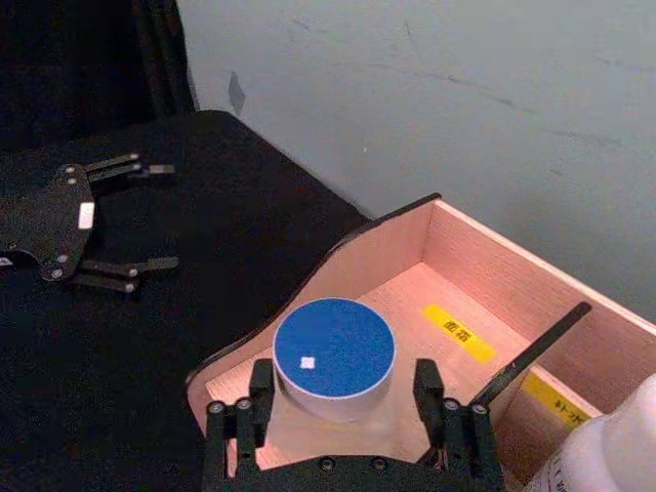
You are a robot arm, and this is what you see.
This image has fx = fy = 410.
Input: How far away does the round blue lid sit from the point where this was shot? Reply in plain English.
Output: Somewhere near 5.9 inches.
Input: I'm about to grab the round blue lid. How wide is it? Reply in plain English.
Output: Somewhere near 1.8 inches.
